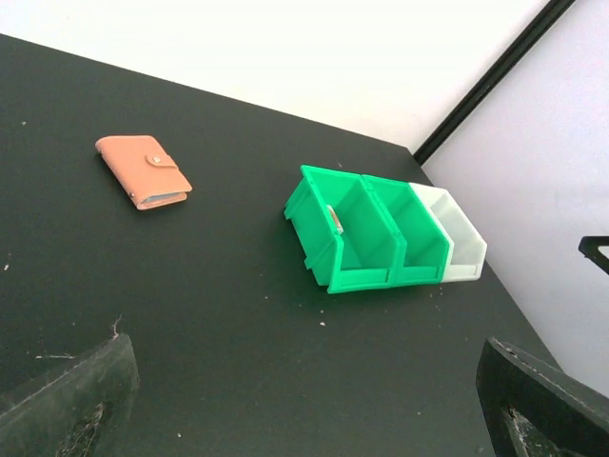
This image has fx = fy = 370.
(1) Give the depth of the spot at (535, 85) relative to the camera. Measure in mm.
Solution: 823 millimetres
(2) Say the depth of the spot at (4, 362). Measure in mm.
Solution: 287 millimetres
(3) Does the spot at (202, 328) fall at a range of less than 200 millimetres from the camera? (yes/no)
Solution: no
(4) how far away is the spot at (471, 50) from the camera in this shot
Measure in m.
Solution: 0.834 metres
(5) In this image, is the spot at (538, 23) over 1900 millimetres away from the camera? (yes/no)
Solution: no
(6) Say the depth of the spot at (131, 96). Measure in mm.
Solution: 567 millimetres
